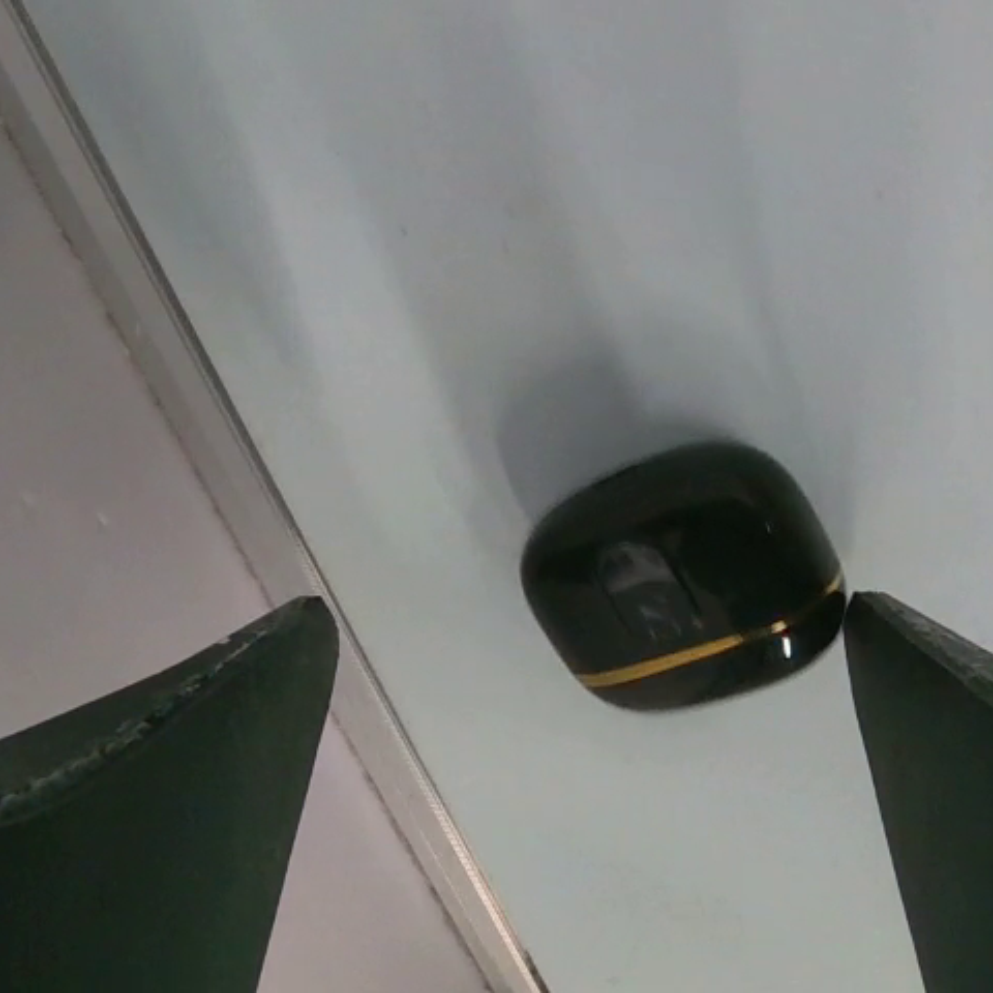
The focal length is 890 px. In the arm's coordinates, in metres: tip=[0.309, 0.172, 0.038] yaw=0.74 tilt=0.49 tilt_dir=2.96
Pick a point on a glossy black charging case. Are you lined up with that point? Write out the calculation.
Glossy black charging case: at (679, 569)
Where the gripper would land: (598, 593)
Gap right in the picture ≈ 0.014 m
Gap up in the picture ≈ 0.006 m
Picture right, in the arm's axes = (cos(yaw), sin(yaw)) = (cos(0.74), sin(0.74)) = (0.738, 0.674)
Picture up, in the arm's axes = (-sin(yaw), cos(yaw)) = (-0.674, 0.738)
Move = gap right · picture right + gap up · picture up = 0.014 · (0.738, 0.674) + 0.006 · (-0.674, 0.738) = (0.006, 0.014) m
Goal = tip + move = (0.309, 0.172) + (0.006, 0.014) = (0.315, 0.186) m
Distance to move = √(0.006² + 0.014²) = 0.015 m
Lined up (within 0.02 m)? 0.015 < 0.02, so yes
